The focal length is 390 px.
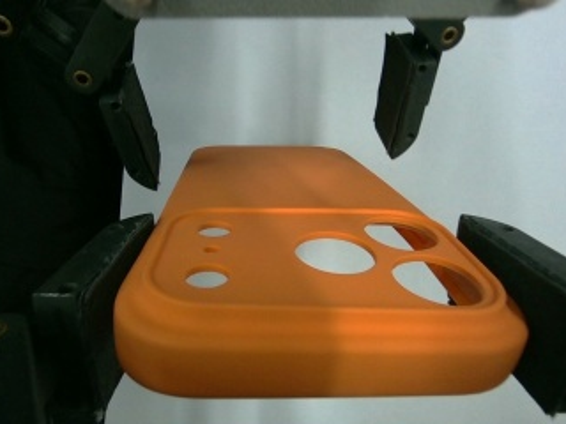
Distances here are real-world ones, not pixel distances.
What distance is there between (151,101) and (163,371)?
0.202 meters

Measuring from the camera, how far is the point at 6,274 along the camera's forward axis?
0.240 meters

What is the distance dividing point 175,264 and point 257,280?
1.6 centimetres

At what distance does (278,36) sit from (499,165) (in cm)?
15.9

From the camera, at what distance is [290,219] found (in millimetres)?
89

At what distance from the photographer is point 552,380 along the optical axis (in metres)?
0.065

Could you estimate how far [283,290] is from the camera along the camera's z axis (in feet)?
0.209

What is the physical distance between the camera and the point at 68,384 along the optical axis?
61mm

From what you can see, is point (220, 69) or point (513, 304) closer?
point (513, 304)

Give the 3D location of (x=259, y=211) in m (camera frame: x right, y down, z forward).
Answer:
(-0.006, 0.000, 0.093)

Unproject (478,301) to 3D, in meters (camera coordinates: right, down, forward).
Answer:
(0.035, 0.016, 0.071)

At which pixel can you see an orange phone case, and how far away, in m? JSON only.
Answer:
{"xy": [312, 292], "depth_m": 0.063}

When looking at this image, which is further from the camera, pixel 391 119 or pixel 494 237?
pixel 391 119

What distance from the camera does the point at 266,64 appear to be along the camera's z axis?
23.6 centimetres

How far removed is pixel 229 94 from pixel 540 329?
0.204 m

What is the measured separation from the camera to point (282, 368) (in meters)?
0.057

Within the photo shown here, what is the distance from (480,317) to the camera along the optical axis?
0.064 meters

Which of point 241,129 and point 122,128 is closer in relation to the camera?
point 122,128
